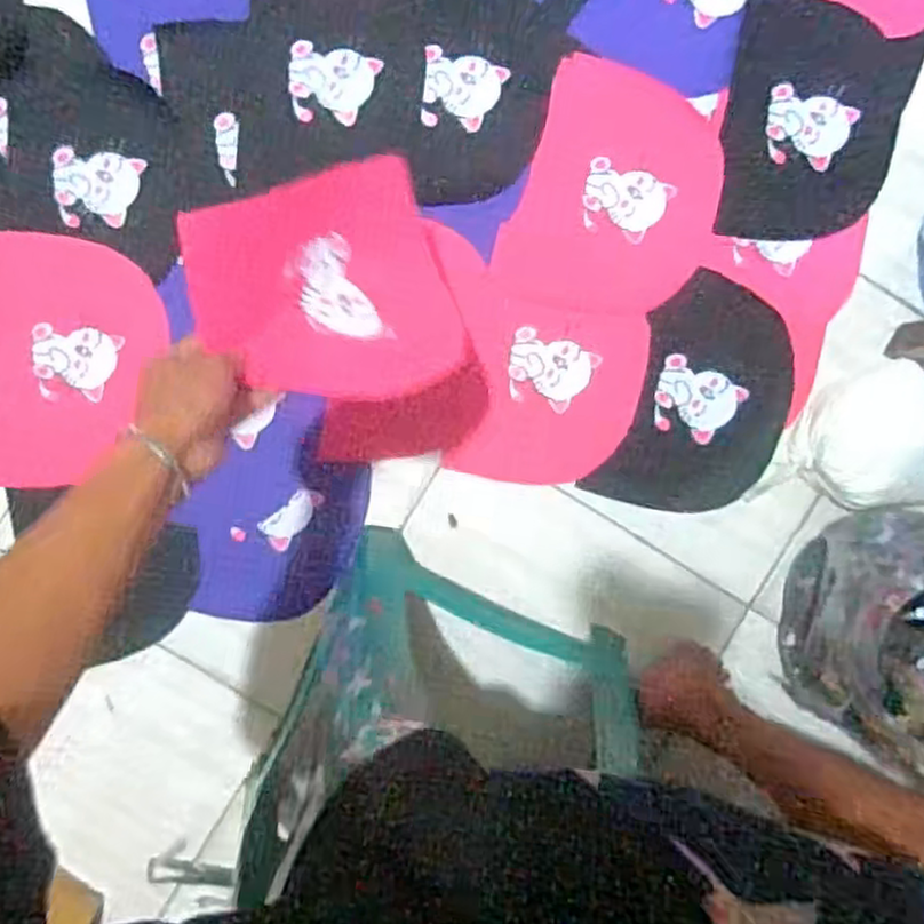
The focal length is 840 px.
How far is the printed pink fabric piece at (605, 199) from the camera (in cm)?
97.4
